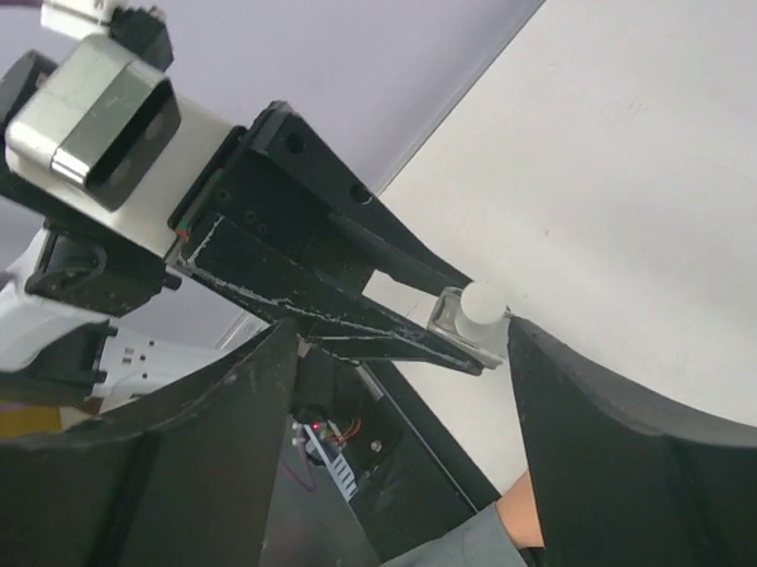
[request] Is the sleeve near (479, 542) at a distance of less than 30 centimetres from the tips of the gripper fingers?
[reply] No.
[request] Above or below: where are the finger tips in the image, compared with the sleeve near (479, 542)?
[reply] Above.
